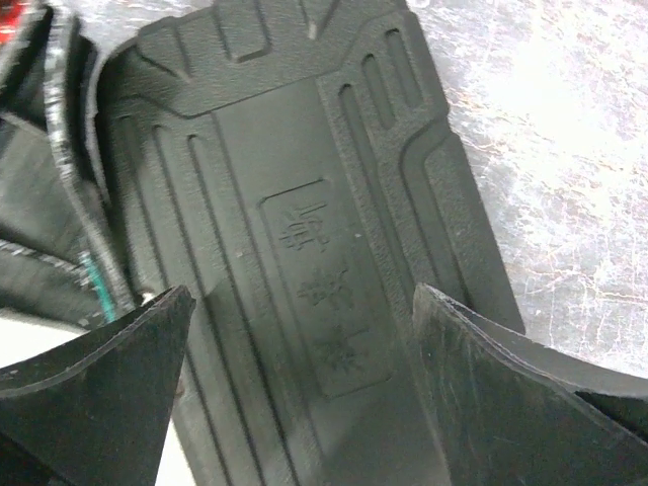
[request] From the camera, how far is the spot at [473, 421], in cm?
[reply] 10.0
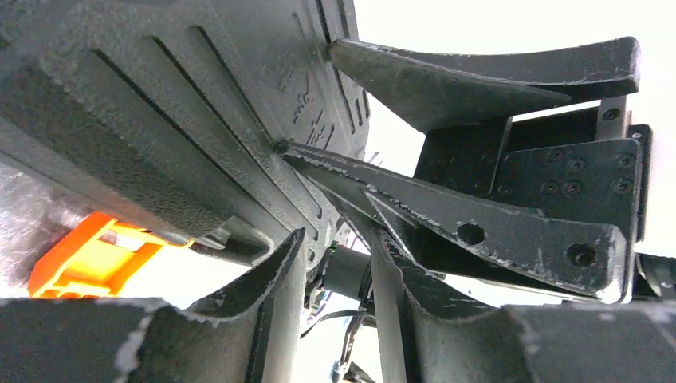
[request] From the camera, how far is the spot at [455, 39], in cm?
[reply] 55.4
